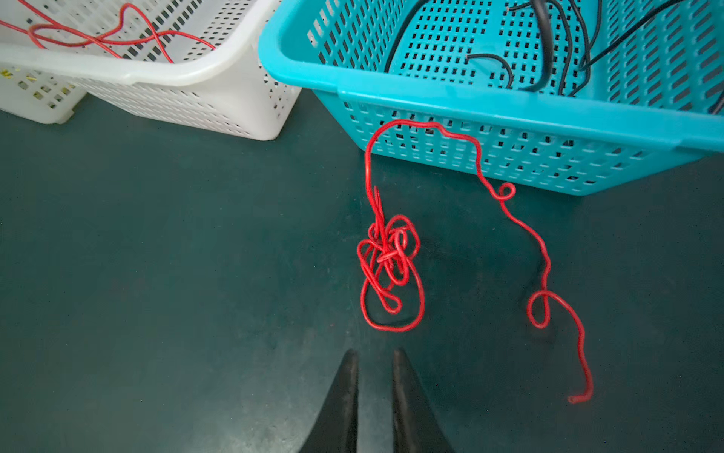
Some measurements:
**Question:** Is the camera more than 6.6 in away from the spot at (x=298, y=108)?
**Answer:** yes

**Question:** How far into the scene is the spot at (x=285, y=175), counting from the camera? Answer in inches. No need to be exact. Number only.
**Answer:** 9

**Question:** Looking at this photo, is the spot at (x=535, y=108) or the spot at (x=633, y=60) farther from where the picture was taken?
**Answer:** spot at (x=633, y=60)

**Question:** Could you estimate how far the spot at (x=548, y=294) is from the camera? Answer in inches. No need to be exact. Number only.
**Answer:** 7

